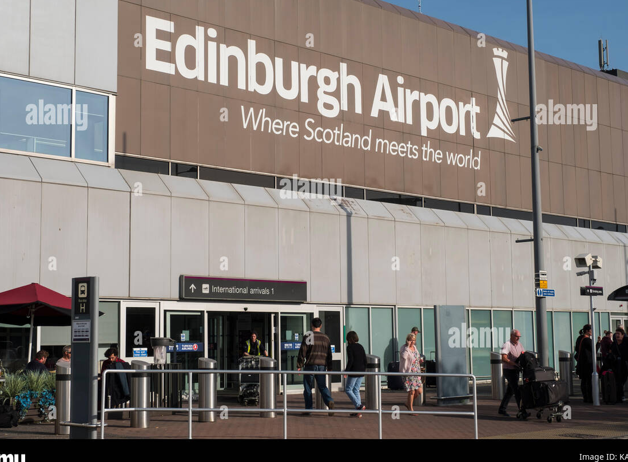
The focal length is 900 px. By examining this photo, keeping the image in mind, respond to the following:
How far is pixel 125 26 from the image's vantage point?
23383 millimetres

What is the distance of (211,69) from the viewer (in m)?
25.4

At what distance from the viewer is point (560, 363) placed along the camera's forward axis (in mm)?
22721

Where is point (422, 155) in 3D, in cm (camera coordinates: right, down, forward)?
(378, -262, 3120)

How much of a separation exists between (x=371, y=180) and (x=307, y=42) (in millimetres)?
4878

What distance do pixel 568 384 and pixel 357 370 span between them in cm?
764

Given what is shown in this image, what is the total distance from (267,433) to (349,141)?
15472mm

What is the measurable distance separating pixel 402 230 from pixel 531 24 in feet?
24.9

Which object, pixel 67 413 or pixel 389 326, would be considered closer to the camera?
pixel 67 413

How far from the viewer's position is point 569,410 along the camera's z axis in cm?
1723

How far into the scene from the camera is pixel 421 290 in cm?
2886

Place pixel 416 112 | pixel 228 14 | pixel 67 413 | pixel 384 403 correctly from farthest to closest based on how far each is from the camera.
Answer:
pixel 416 112
pixel 228 14
pixel 384 403
pixel 67 413

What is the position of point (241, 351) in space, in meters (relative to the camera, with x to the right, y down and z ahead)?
(-1.96, 3.24, 24.22)

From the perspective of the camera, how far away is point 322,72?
92.8 feet

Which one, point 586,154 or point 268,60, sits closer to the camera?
point 268,60

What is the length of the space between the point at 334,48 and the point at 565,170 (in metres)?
12.9

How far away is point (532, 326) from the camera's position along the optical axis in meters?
32.8

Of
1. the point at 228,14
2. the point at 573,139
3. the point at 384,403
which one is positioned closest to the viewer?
the point at 384,403

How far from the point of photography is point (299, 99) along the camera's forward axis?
90.7ft

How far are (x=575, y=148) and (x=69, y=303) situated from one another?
2561 cm

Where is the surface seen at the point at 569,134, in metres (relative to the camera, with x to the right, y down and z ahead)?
(10.53, -3.99, 37.14)

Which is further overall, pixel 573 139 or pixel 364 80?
pixel 573 139

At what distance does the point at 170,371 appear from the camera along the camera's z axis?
13.8 meters
